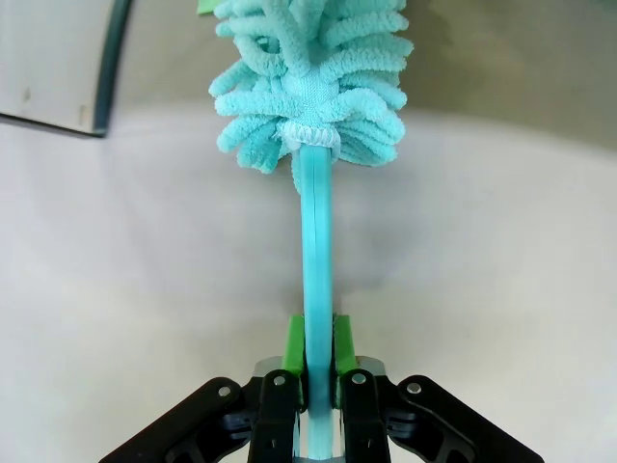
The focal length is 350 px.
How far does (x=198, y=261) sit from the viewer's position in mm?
173

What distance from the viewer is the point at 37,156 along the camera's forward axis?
168mm

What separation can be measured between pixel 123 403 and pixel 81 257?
0.318 ft

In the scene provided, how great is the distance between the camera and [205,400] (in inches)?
3.73

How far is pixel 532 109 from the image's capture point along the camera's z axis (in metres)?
0.162

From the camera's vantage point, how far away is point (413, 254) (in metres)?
0.171

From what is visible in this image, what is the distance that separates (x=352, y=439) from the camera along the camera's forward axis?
0.077m

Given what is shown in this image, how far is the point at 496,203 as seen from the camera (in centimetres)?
16.8

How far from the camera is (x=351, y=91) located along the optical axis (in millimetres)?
110

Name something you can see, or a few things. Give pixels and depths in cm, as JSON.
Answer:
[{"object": "teal duster", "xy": [308, 87], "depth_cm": 10.9}]

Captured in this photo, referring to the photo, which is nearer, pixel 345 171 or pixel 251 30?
pixel 251 30

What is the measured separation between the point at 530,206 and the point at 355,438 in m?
0.158

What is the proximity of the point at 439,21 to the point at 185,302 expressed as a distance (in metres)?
0.207

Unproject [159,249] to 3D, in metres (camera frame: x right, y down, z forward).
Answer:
(-0.081, 0.007, 0.173)

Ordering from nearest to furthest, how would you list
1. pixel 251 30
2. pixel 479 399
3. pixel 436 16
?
1. pixel 251 30
2. pixel 436 16
3. pixel 479 399

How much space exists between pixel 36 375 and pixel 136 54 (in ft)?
0.761

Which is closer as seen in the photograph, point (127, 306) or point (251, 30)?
point (251, 30)

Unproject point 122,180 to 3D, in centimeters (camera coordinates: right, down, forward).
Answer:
(-10.3, -3.0, 16.9)
